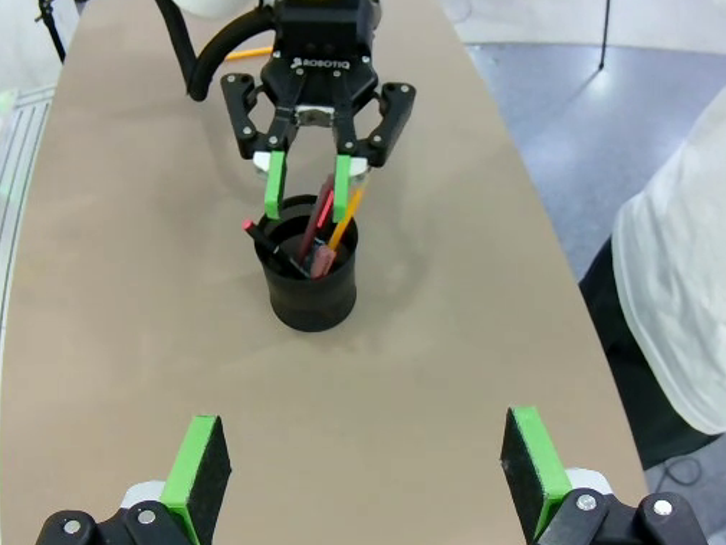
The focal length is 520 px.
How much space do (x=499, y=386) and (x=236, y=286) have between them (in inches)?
10.48

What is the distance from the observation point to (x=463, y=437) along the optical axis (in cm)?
43.1

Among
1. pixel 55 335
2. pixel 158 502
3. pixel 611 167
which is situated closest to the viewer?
pixel 158 502

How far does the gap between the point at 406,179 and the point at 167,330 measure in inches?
11.75

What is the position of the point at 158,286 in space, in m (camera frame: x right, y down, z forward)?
(-0.204, 0.014, 0.497)

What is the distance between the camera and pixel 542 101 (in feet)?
6.71

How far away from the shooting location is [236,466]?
41.3cm

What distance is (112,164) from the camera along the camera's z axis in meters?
0.58

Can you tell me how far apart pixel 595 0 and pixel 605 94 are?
939mm

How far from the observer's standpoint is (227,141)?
0.59 meters

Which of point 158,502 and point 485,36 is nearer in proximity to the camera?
point 158,502

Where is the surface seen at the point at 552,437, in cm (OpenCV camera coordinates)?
(17.0, 14.7, 43.0)

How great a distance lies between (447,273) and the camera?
51.1 centimetres

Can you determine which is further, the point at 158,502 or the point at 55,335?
the point at 55,335

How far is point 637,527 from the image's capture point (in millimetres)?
85

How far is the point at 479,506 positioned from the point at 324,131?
440mm

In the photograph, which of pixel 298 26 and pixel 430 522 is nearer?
pixel 298 26

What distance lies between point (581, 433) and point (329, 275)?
0.27 metres

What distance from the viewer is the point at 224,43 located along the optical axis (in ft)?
1.30

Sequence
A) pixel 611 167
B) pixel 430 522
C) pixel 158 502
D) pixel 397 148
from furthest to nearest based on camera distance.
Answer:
1. pixel 611 167
2. pixel 397 148
3. pixel 430 522
4. pixel 158 502

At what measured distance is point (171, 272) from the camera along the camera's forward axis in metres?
0.51

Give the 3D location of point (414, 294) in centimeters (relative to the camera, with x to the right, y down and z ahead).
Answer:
(5.0, 2.1, 49.9)

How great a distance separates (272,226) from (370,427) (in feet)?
0.62
